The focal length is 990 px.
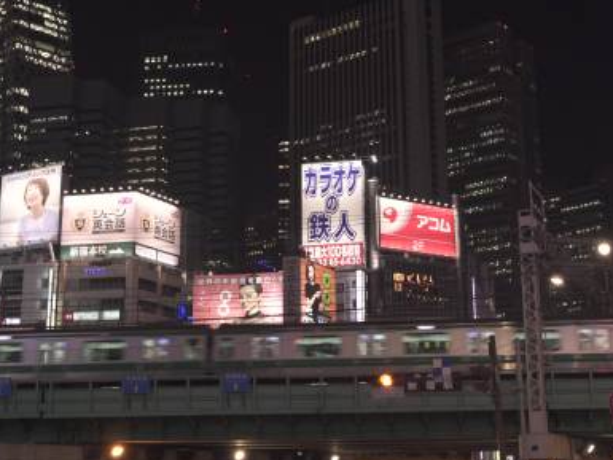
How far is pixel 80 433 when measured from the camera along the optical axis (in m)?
42.4

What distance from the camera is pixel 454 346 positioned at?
1796 inches

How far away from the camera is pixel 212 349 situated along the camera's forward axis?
47.5 metres

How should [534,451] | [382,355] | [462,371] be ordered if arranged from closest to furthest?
[534,451] → [462,371] → [382,355]

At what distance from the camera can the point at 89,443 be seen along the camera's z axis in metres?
42.7

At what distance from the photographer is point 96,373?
156 ft

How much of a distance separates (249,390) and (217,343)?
5.95 metres

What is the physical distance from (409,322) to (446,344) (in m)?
1.96

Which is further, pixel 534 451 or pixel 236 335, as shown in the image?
pixel 236 335

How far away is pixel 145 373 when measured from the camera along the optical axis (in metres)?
47.4

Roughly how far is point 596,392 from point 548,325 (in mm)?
5383

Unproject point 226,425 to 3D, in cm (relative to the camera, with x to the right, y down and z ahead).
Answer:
(-335, 826, 4198)

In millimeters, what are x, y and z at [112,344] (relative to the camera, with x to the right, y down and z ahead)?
(-9350, 5523, 48033)

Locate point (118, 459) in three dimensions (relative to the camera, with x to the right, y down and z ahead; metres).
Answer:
(-8.69, 10.61, 46.22)

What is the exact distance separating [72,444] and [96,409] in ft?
9.50

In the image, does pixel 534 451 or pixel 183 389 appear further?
pixel 183 389

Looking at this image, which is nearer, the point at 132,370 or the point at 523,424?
the point at 523,424

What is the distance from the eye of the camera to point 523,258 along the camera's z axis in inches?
1320

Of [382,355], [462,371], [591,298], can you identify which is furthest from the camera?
[591,298]

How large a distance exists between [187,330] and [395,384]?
44.0 ft

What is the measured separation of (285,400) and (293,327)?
6.49m

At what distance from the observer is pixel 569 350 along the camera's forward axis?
44.6 meters

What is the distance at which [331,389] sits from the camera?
40.6m
